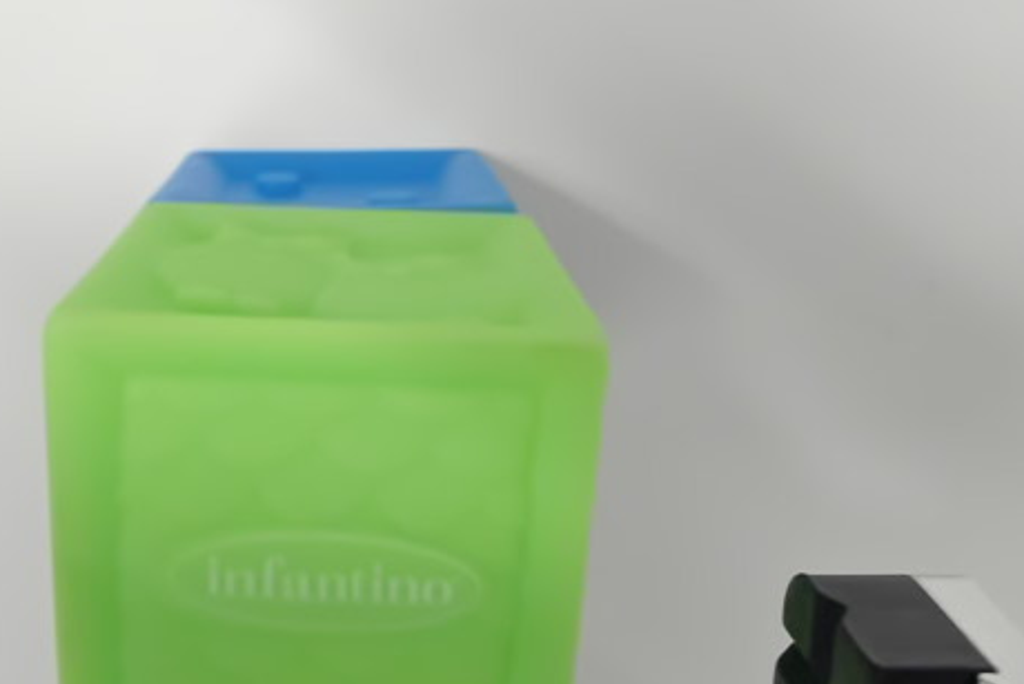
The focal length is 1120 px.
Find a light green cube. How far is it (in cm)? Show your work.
Location: (328, 415)
Opposite edges: (53, 496), (587, 513)
Span in pixels = √((587 - 53)² + (513 - 496)²) = 534 px
True span ≈ 5.2 cm
Depth = focal length · true span / span in pixels = 1120 · 5.2 / 534 = 10.9 cm
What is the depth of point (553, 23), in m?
0.204
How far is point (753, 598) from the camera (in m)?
0.236
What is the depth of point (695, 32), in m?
0.204
